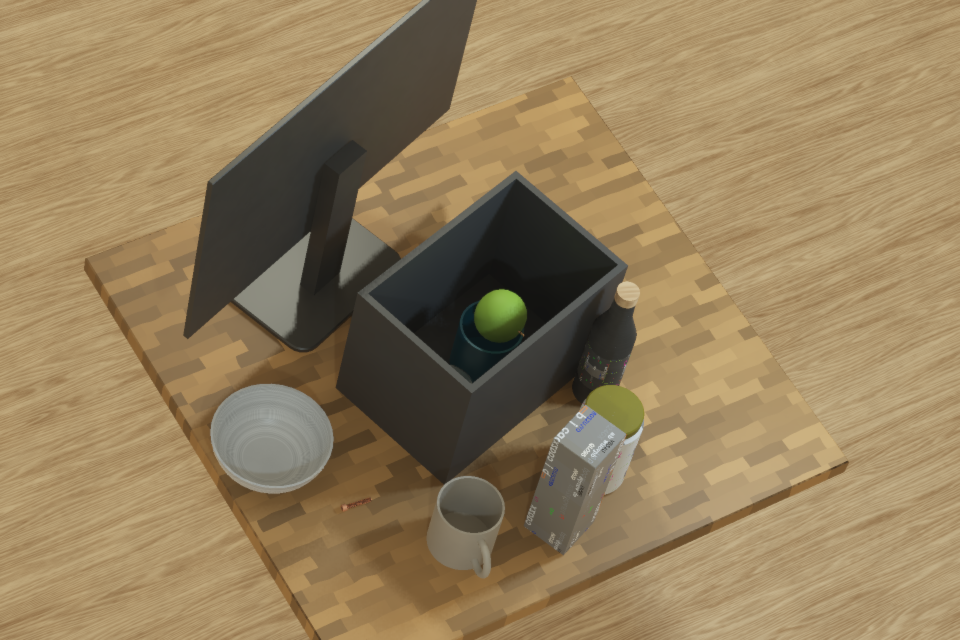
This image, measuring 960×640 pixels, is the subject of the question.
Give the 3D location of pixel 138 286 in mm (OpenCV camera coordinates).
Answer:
(-454, -45, 4309)

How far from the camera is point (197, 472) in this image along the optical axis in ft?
16.579

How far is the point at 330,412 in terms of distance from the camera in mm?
4246

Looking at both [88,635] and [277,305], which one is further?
[88,635]

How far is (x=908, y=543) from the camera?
5.196 metres

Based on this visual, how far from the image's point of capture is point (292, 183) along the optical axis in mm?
4075

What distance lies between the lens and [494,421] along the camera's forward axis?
4191 millimetres

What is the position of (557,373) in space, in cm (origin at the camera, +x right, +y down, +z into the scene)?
(10.2, 7.0, 426.7)

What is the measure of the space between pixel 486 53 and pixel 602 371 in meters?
1.488

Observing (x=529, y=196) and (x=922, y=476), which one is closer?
(x=529, y=196)

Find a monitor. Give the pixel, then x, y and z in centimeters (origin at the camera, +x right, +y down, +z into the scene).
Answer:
(312,179), at (-21.3, -17.9, 412.6)

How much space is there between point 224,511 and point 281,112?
0.797 metres

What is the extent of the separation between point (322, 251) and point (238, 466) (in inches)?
12.16

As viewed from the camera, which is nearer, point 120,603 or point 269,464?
point 269,464

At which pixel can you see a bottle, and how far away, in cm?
(608, 344), 420.2 cm

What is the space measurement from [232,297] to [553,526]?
1.658 ft

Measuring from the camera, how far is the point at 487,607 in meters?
4.118

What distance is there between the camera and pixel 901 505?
5236mm

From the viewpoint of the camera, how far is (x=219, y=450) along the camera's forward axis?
4.152 m
